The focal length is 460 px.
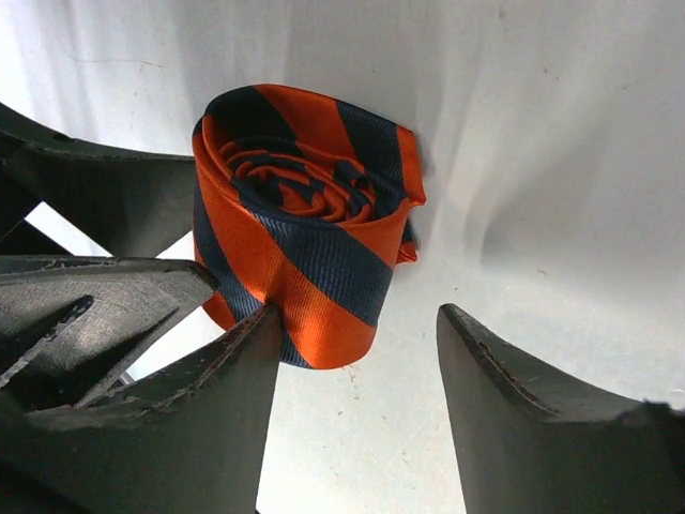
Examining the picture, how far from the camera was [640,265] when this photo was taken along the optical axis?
0.393 feet

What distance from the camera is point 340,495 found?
26.3 centimetres

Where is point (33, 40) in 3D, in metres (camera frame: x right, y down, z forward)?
(-0.251, -0.176, 0.380)

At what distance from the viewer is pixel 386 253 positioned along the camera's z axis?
0.144m

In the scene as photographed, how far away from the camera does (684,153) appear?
106mm

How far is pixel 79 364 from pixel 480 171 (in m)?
0.146

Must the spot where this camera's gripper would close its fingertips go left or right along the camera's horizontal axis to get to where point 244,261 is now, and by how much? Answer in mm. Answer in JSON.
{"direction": "left", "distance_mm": 34}

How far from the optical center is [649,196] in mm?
114

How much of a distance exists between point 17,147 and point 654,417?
23.0cm

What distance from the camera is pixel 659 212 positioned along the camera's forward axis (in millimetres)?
113

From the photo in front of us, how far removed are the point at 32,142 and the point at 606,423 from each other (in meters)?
0.223

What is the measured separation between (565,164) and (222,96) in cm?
11.3

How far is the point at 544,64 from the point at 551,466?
0.105 meters

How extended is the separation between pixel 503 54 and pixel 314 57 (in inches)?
3.07

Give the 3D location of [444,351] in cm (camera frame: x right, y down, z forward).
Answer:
(3.0, 2.8, 13.5)

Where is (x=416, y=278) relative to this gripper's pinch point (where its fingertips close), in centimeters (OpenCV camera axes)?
(2.4, -1.0, 2.7)

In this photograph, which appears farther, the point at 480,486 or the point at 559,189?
the point at 559,189

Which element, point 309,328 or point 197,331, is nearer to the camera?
point 309,328

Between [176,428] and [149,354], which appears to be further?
[149,354]

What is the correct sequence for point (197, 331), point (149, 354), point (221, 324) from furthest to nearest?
point (149, 354) > point (197, 331) > point (221, 324)

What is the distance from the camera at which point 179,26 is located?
0.770ft

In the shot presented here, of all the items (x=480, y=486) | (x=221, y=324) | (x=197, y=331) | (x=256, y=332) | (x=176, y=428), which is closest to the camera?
(x=176, y=428)

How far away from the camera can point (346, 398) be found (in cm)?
23.1

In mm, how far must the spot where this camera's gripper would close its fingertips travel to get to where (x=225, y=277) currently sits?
44

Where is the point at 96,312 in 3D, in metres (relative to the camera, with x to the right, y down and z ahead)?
(-0.076, 0.017, 0.144)

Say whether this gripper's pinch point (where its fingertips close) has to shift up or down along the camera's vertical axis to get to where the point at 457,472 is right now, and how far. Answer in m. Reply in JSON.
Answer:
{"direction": "down", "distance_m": 0.073}

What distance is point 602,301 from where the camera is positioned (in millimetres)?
130
